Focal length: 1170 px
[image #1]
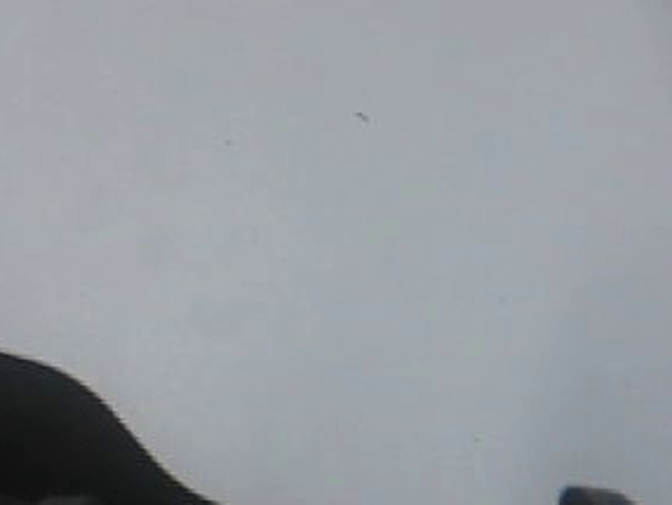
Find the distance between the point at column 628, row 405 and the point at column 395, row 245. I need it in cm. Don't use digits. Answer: Seven centimetres.
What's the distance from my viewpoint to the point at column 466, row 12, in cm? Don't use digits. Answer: Thirty-one centimetres.
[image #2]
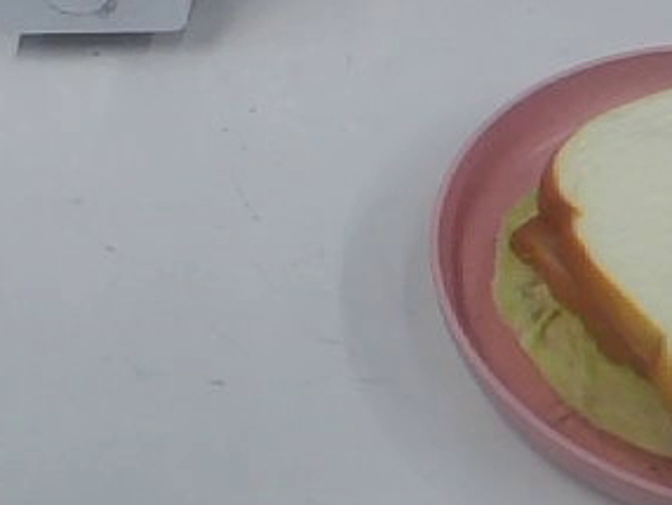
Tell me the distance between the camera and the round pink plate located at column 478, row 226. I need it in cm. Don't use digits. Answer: Forty-four centimetres.
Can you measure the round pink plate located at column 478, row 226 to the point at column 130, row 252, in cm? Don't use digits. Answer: Fourteen centimetres.
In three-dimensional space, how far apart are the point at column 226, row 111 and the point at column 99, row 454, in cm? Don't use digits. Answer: Eighteen centimetres.
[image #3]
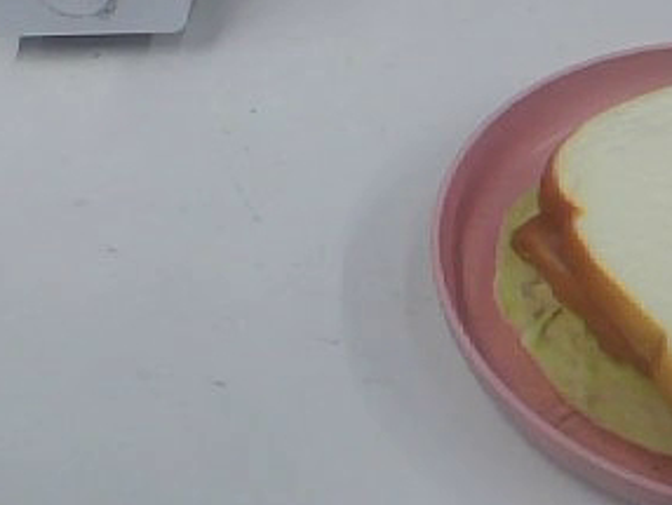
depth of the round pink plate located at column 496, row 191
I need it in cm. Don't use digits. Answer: Forty-five centimetres.
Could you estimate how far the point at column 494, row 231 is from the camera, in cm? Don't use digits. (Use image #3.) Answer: Forty-four centimetres.
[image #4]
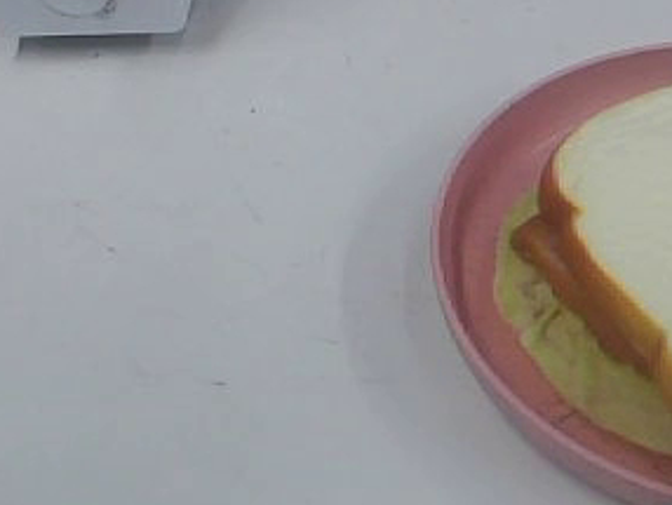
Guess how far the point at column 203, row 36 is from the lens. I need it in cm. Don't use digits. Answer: Fifty-six centimetres.
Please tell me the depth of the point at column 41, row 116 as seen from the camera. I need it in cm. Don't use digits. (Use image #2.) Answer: Fifty-three centimetres.
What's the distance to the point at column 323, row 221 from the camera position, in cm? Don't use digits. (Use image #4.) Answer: Forty-seven centimetres.
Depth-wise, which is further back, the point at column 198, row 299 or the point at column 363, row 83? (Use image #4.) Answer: The point at column 363, row 83.
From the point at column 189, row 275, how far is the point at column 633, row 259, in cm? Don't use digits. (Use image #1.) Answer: Twelve centimetres.
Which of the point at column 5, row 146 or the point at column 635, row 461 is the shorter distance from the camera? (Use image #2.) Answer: The point at column 635, row 461.
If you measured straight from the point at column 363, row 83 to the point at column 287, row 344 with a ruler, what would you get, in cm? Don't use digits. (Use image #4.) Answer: Fifteen centimetres.
